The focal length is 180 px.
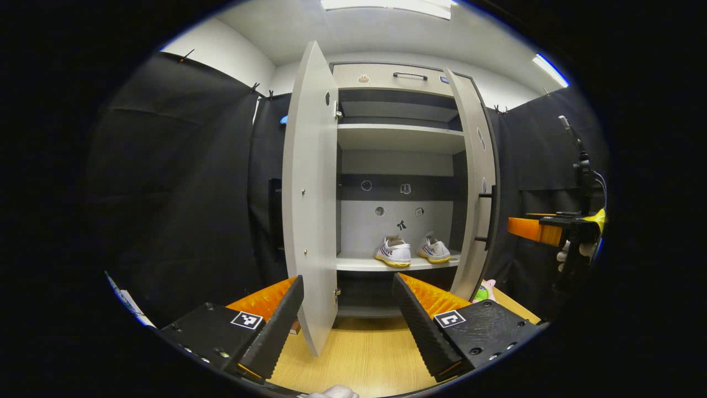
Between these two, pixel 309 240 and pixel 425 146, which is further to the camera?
pixel 425 146

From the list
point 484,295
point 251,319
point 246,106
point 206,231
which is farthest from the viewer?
point 246,106

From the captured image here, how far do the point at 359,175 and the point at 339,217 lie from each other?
8.00 inches

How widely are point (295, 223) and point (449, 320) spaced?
19.7cm

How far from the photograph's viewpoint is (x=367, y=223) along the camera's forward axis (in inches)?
27.92

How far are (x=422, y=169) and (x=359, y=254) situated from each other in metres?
0.463

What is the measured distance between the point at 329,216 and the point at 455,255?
475 millimetres

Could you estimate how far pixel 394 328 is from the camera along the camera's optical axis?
0.499 metres

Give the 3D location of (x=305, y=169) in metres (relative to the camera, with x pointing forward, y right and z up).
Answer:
(0.240, -0.066, 0.052)

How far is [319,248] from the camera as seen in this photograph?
316mm

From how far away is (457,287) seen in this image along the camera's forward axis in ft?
1.146

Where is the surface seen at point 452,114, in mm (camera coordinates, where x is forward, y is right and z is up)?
(537, 400, 398)

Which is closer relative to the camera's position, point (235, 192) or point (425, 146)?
point (425, 146)

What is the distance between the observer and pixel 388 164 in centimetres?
68.6

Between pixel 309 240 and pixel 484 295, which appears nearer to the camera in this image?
pixel 309 240

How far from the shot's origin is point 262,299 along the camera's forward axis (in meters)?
0.092

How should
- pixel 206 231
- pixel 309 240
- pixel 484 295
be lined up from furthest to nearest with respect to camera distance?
pixel 206 231 > pixel 484 295 > pixel 309 240

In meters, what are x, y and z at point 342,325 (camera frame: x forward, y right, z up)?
(0.518, -0.034, -0.535)

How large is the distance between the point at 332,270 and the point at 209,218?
2.256 ft

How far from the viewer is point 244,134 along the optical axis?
83.2 centimetres

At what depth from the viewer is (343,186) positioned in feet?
2.299

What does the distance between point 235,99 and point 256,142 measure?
1.193 feet

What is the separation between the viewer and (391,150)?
68.1 centimetres
